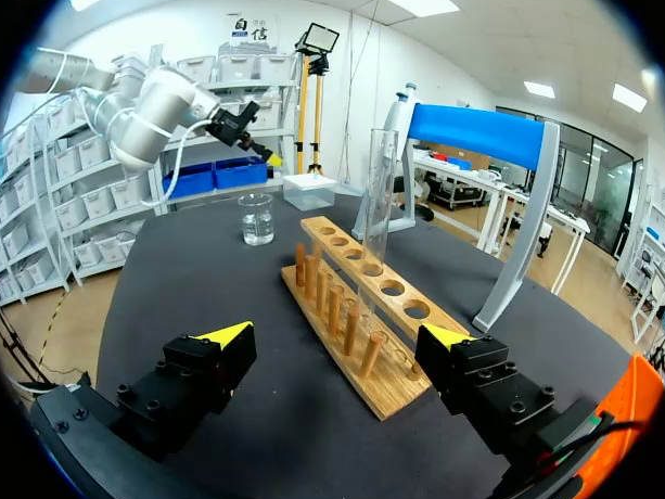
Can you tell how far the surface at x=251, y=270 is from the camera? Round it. 0.34 m
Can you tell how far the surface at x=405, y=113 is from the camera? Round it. 0.31 m
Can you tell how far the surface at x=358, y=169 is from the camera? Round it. 2.78 m
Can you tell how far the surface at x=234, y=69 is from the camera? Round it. 1.21 m
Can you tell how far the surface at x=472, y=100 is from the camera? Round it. 3.28 m
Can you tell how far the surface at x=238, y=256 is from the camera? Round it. 0.38 m
